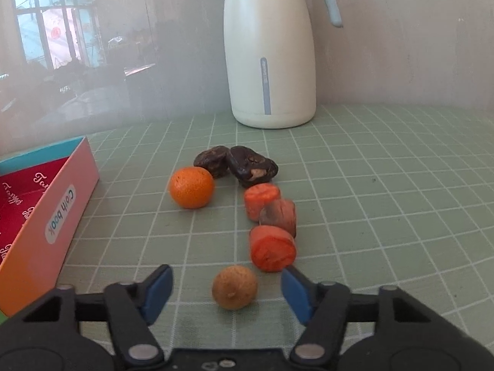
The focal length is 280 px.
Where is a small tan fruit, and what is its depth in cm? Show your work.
Pixel: (234, 287)
Edges: (212, 287), (257, 287)
Size in the image = 257 − 212 = 45 px
Actual size ≈ 2.6 cm
Distance from the camera = focal length × actual size ÷ size in the image = 280 × 2.6 ÷ 45 = 16.2 cm
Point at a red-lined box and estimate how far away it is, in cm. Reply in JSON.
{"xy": [56, 212], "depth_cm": 21.3}
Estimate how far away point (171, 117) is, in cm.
50.3
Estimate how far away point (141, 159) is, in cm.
35.4
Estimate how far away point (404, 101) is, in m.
0.44
